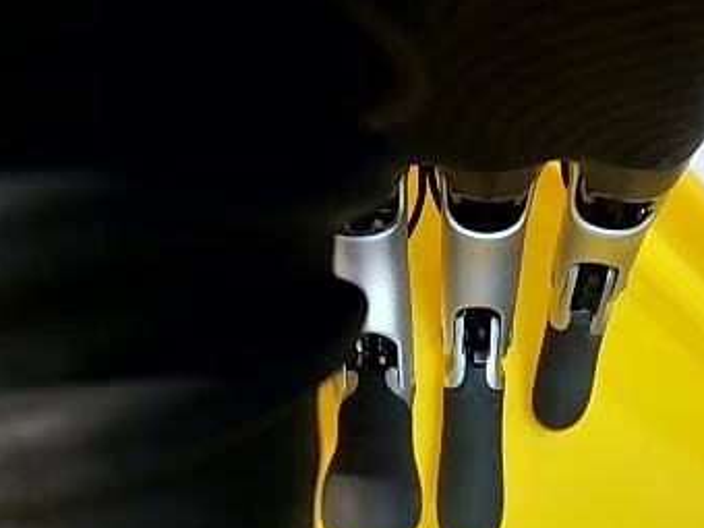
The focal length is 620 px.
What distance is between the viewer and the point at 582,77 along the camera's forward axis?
0.220 feet

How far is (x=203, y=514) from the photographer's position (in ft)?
0.171

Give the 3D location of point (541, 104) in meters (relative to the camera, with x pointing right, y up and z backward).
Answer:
(0.021, 0.017, -0.070)

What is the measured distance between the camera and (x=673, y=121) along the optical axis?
0.249ft

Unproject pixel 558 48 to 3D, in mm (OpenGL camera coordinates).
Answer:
(20, 20, -63)

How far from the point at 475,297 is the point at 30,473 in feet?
0.352

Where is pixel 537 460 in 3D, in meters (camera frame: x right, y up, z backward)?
(0.052, -0.055, -0.166)

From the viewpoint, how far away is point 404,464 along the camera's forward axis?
0.133m

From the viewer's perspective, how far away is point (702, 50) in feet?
0.210

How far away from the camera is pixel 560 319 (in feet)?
0.483

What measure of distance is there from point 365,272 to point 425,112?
0.062m

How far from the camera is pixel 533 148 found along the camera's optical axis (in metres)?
0.078

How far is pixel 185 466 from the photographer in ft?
0.165

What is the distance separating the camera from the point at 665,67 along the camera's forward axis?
6.6 centimetres

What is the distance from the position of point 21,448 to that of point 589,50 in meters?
0.060

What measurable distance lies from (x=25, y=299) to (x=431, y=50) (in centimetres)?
3.9

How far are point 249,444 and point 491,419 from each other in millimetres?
113
